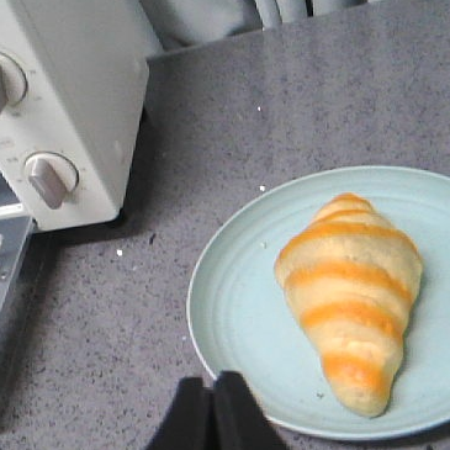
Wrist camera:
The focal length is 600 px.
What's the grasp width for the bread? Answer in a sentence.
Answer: A gripper closing on the bread needs an opening of about 7.4 centimetres.
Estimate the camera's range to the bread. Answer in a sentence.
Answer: The z-distance from the camera to the bread is 32.7 centimetres.
